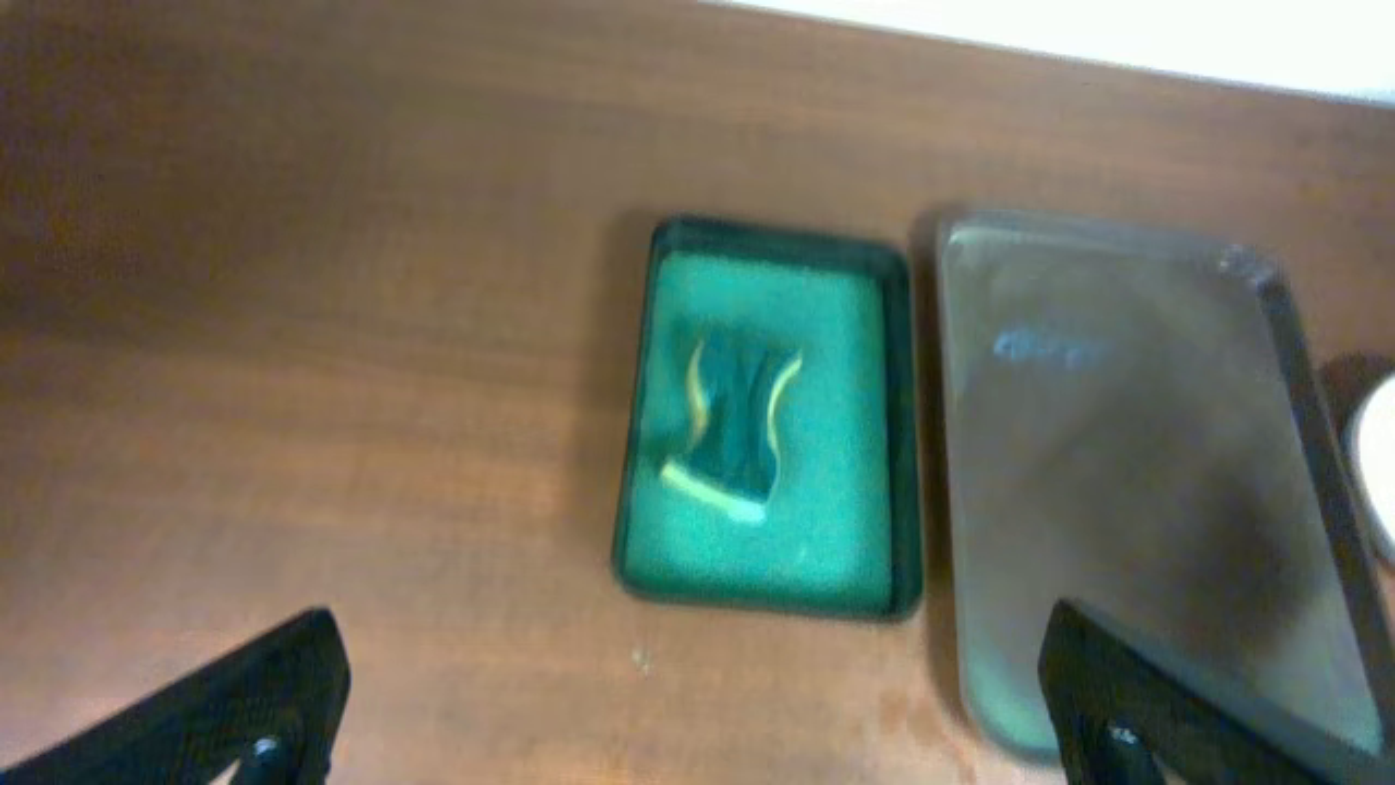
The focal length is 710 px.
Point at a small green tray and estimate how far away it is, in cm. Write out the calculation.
Position in the image: (801, 291)
Edge pixels: (763, 604), (804, 233)
Apparent size = sqrt((804 - 763)^2 + (604 - 233)^2) = 373 px
Physical size: about 26.3 cm
Depth = focal length * physical size / apparent size = 710 * 26.3 / 373 = 50.1 cm
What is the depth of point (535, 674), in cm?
40.8
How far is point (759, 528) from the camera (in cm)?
45.4
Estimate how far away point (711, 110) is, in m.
0.602
